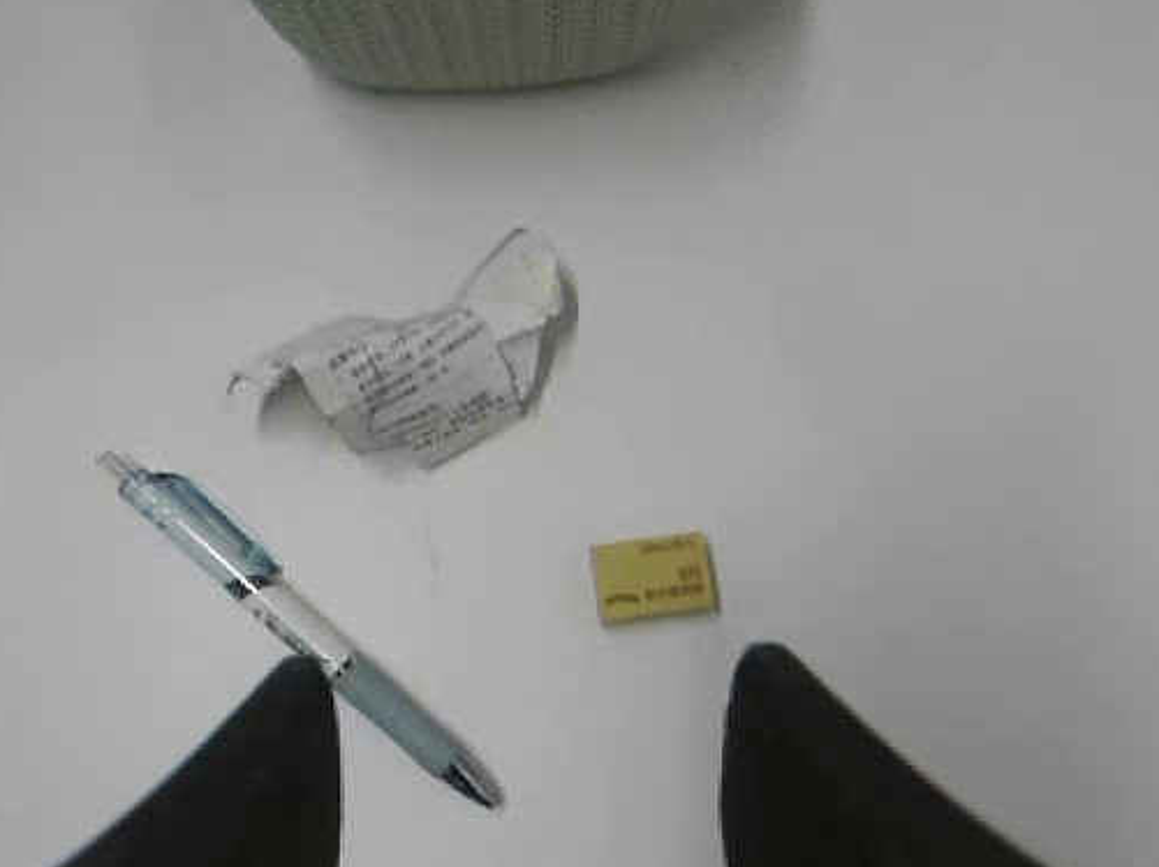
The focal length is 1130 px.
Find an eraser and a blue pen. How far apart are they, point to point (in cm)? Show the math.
Eraser: pixel (655, 579), depth ≈ 30.8 cm
Blue pen: pixel (299, 634), depth ≈ 31.0 cm
Gap across the image ≈ 9.8 cm
Depth gap = 31.0 − 30.8 = 0.2 cm
Total distance = √(gap across the image² + depth gap²) = √(9.8² + 0.2²) = 9.8 cm
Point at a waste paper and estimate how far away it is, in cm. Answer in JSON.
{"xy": [408, 371], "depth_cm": 29.6}
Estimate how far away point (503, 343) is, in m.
0.311
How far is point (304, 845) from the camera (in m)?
0.104
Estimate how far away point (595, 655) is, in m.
0.315
